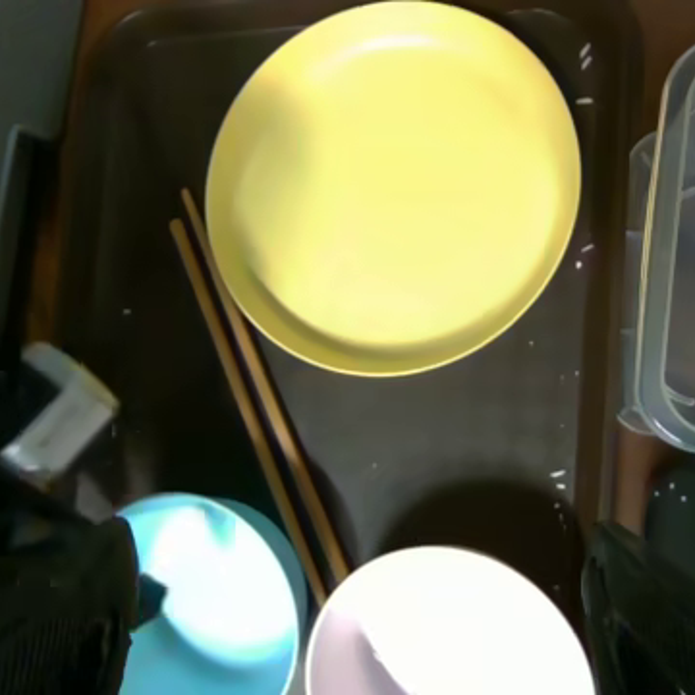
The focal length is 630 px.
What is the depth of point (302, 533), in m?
0.32
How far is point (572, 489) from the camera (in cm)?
29.2
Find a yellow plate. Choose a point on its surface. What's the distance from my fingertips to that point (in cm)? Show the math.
Where the fingertips would meet: at (352, 574), depth ≈ 9.5 cm
Yellow plate: at (394, 170), depth ≈ 32.1 cm
Forward = object depth − fingertip depth = 32.1 − 9.5 = 22.6 cm
Right of the fingertips ≈ 2.1 cm
Down from the fingertips ≈ -12.4 cm
Total distance = √(forward² + right² + down²) = √(22.6² + 2.1² + (-12.4)²) = 25.9 cm
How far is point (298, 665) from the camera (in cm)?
32.1
